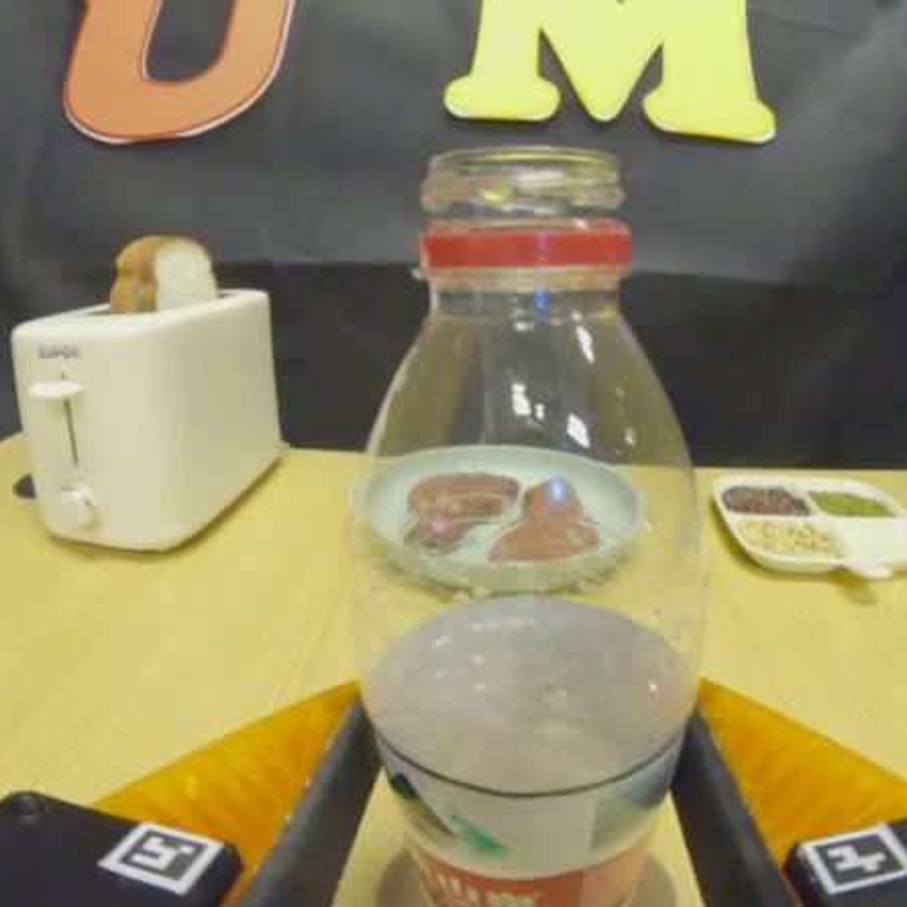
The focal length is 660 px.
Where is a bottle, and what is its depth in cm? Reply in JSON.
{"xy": [532, 577], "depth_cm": 9.3}
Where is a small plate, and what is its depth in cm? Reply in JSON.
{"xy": [614, 506], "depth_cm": 9.6}
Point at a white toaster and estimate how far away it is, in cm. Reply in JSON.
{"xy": [143, 384], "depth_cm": 35.3}
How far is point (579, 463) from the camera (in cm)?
9.5
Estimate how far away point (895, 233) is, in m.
0.630
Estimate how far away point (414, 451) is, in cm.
9.9
